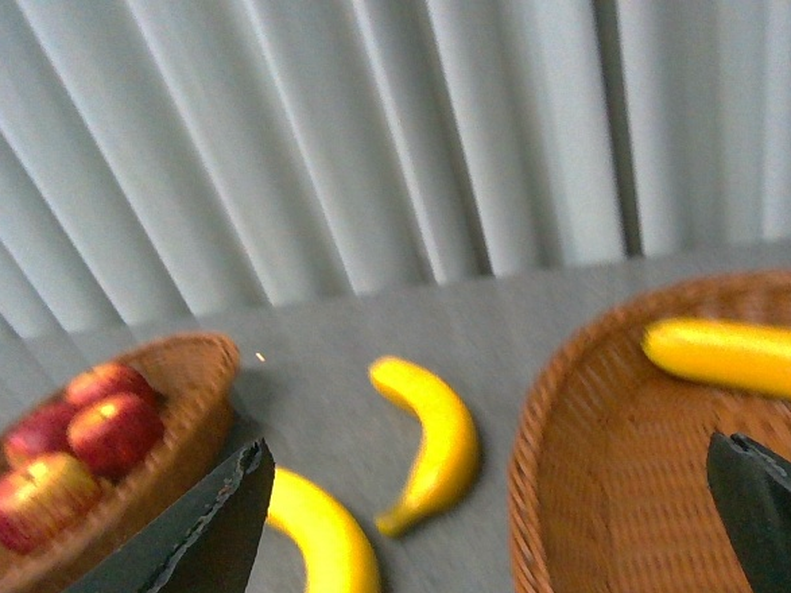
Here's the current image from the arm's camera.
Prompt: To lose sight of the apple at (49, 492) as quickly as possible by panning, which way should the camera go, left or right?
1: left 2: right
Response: 2

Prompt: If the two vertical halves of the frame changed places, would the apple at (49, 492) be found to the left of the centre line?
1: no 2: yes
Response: 1

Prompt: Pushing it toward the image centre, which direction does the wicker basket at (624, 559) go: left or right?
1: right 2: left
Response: 2

